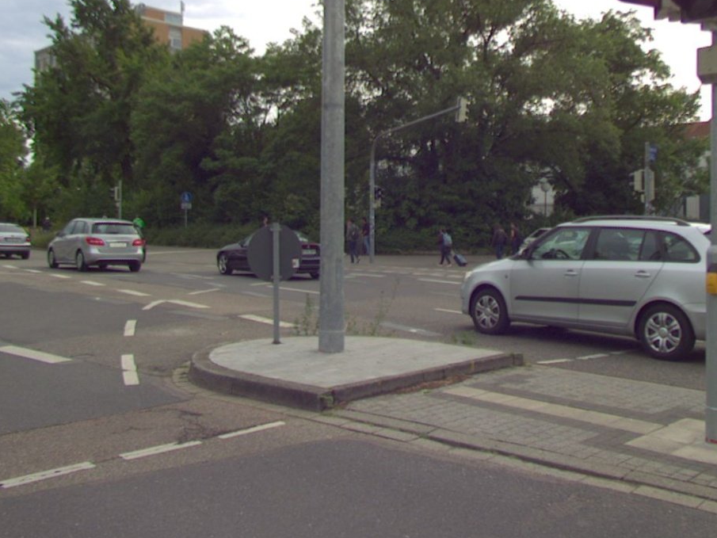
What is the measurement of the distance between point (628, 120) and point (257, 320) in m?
45.3

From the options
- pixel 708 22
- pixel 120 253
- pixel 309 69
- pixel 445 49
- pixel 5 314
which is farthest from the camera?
pixel 309 69

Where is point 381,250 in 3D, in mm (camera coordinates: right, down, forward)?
(1141, -897, 38591)

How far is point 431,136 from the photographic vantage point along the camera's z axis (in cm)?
3646

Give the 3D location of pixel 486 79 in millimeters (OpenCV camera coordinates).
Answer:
(6067, -8788, 36974)

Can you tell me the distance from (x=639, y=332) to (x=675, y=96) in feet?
190

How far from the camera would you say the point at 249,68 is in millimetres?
43181

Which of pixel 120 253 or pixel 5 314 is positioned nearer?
pixel 5 314

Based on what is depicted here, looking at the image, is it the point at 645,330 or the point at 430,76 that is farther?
the point at 430,76

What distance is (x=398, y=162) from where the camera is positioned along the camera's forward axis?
143 ft

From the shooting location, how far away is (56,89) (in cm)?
5600

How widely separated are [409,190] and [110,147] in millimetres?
29855

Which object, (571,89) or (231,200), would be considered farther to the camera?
(231,200)

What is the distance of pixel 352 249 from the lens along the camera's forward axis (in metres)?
32.2

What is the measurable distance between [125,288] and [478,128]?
26293 mm

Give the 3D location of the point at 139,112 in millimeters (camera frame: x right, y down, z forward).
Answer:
(-13541, -9422, 48639)

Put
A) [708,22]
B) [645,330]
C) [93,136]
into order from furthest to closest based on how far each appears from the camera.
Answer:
1. [93,136]
2. [645,330]
3. [708,22]

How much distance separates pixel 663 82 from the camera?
46928 millimetres

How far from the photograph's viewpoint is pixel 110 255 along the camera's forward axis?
2218 cm

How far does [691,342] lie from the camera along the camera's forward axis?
26.7 ft

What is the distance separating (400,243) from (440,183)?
14.5 feet

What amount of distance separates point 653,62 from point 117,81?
40602mm

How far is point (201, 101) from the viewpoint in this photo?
4310cm
